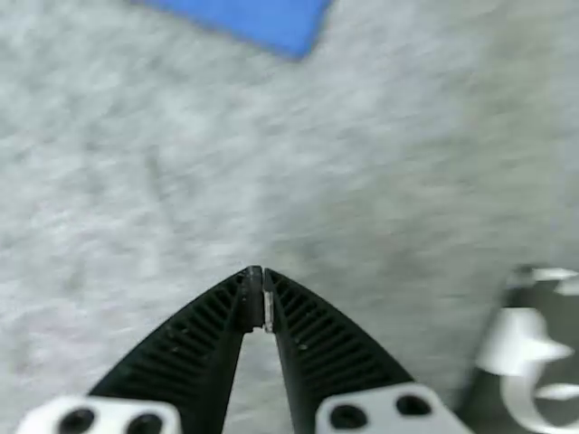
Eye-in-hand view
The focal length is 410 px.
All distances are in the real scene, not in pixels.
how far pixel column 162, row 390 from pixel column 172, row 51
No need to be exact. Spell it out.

Nine centimetres

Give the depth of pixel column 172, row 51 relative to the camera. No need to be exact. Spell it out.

Twelve centimetres

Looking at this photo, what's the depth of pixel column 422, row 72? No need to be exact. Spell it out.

Thirteen centimetres

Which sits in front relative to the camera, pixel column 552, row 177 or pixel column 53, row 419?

Pixel column 53, row 419

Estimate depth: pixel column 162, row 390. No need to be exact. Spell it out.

Eight centimetres

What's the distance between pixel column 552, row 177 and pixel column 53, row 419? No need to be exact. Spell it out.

Fifteen centimetres

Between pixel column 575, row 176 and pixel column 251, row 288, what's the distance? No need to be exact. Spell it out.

Eleven centimetres

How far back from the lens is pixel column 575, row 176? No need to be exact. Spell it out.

Fourteen centimetres

